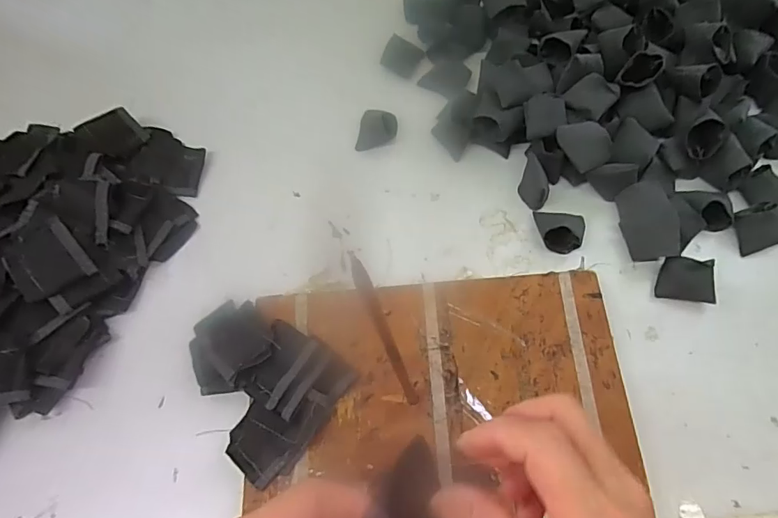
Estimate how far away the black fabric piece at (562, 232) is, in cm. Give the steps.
Opposite edges: (536, 225), (585, 225)
Physical size ≈ 4.1 cm
Size in pixels = 585 − 536 = 49 px
Focal length ≈ 460 px
Depth = focal length × physical size ÷ size in pixels = 460 × 4.1 ÷ 49 = 38.5 cm
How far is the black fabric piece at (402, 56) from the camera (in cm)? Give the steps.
Opposite edges: (384, 47), (418, 67)
Physical size ≈ 4.0 cm
Size in pixels = √((418 − 384)² + (67 − 47)²) = 39 px
Depth = focal length × physical size ÷ size in pixels = 460 × 4.0 ÷ 39 = 47.2 cm
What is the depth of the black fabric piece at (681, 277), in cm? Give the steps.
Opposite edges: (653, 288), (715, 288)
Physical size ≈ 4.9 cm
Size in pixels = 715 − 653 = 62 px
Depth = focal length × physical size ÷ size in pixels = 460 × 4.9 ÷ 62 = 36.4 cm
